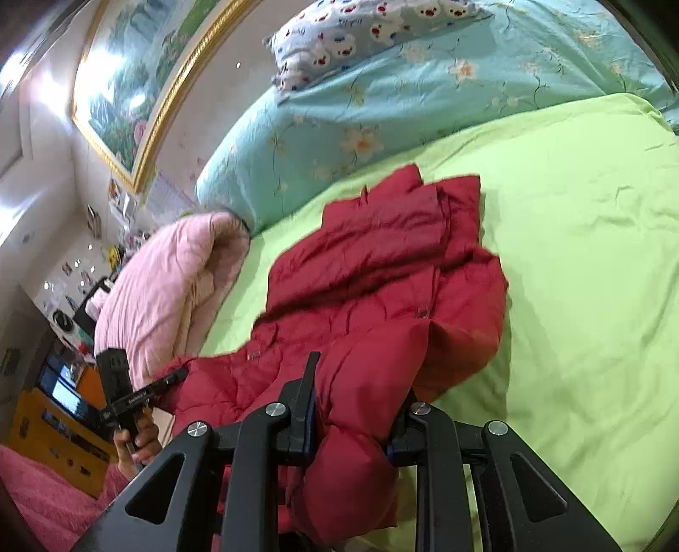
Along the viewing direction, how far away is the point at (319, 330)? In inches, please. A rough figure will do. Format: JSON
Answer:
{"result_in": 16}
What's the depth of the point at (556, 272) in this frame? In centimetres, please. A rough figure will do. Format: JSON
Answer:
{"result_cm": 22}
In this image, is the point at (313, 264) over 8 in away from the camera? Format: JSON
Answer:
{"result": true}
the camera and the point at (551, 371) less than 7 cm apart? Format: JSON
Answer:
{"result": false}
